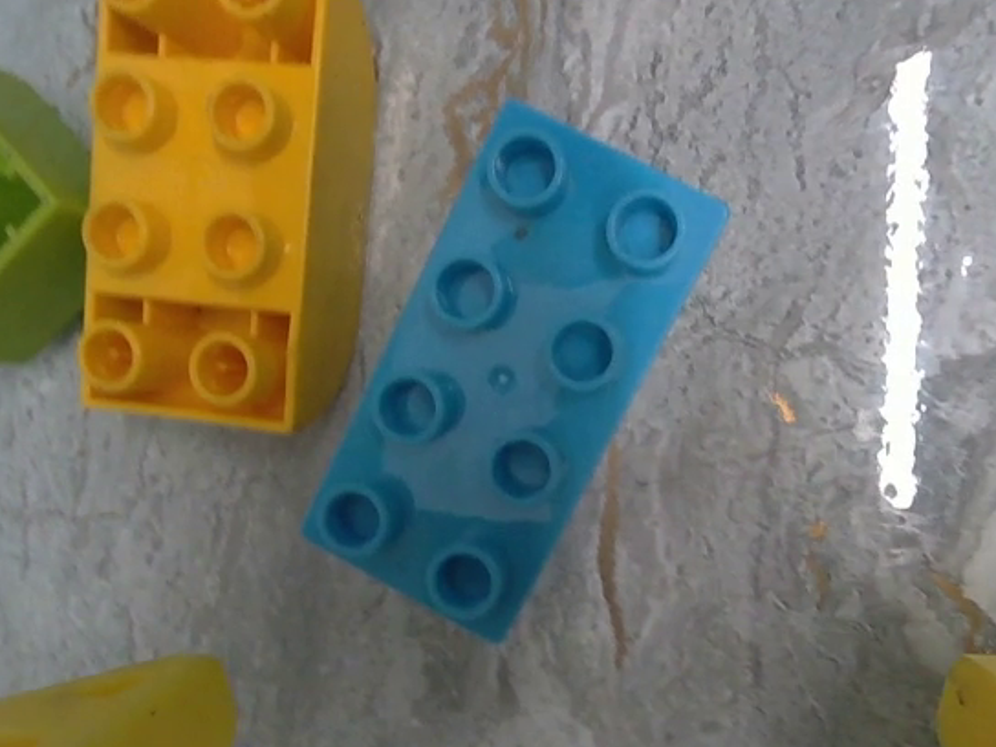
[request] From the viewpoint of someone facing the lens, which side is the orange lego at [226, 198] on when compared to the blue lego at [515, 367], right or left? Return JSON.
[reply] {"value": "right"}
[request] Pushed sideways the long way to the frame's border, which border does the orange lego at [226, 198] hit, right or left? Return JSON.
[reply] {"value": "right"}
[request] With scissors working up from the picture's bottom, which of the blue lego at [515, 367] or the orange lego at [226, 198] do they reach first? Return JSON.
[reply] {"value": "the blue lego"}
